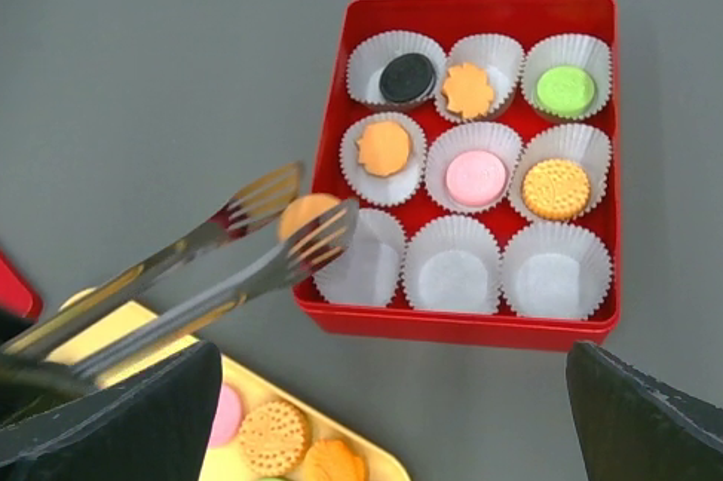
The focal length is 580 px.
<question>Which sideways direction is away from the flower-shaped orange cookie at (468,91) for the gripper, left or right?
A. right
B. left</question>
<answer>B</answer>
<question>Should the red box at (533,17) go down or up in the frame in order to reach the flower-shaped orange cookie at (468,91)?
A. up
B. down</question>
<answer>B</answer>
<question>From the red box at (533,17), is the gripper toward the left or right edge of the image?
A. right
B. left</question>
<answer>B</answer>
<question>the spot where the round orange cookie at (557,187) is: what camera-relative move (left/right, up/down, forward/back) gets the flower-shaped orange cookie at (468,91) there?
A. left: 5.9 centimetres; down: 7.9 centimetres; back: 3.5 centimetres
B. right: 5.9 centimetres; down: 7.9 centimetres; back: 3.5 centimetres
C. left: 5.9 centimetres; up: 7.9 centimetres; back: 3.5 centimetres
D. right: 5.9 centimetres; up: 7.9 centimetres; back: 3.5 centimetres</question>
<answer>B</answer>
